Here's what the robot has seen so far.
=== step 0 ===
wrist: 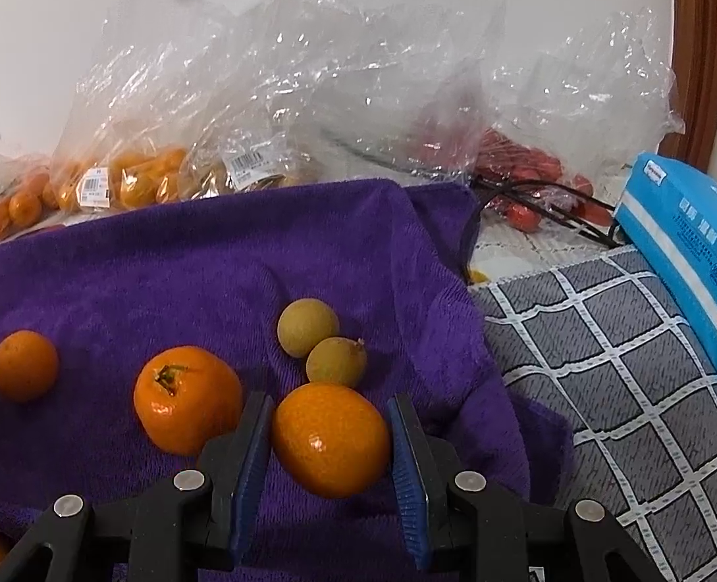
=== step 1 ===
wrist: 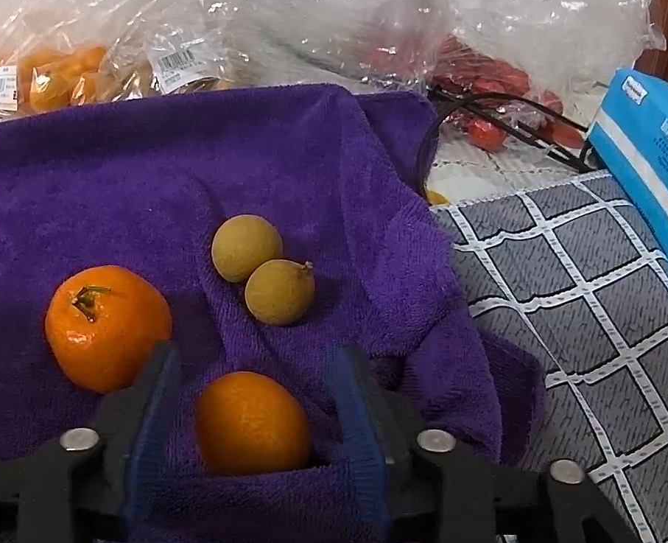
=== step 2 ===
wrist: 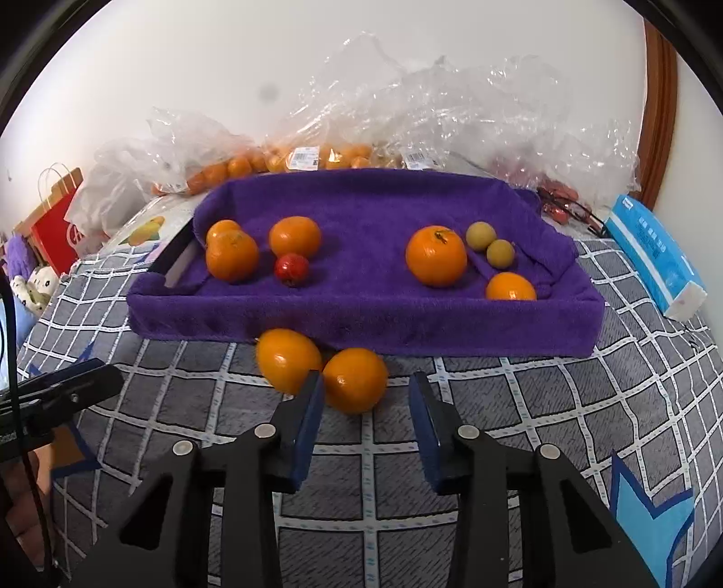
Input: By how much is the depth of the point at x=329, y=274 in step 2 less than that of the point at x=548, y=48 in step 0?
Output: 133 millimetres
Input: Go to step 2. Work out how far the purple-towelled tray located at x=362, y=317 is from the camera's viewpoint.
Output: 141 millimetres
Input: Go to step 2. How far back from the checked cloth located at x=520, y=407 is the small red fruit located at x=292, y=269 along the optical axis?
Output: 53 millimetres
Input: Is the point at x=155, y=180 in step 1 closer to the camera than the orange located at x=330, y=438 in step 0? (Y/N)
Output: N
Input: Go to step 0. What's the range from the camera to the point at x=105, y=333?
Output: 195 millimetres
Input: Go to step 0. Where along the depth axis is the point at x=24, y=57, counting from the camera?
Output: 287 millimetres
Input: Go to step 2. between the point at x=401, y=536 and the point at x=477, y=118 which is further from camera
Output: the point at x=477, y=118
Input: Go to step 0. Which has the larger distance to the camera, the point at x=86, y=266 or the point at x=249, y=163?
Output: the point at x=249, y=163
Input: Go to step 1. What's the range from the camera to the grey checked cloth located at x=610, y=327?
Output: 169 millimetres
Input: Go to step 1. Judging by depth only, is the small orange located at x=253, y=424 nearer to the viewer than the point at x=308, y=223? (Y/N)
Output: Y
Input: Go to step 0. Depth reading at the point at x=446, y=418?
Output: 140 millimetres
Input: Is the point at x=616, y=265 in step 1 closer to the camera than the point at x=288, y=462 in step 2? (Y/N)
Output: N
